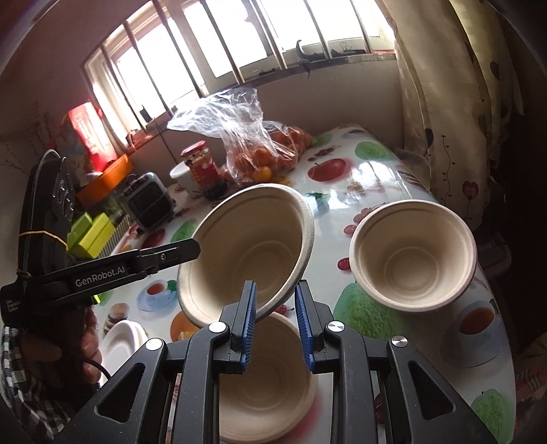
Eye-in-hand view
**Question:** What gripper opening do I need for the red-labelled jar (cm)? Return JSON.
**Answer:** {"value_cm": 6.2}

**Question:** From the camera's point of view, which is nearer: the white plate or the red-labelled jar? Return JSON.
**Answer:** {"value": "white plate"}

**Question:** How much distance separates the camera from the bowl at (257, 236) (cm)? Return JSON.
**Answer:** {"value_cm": 20.7}

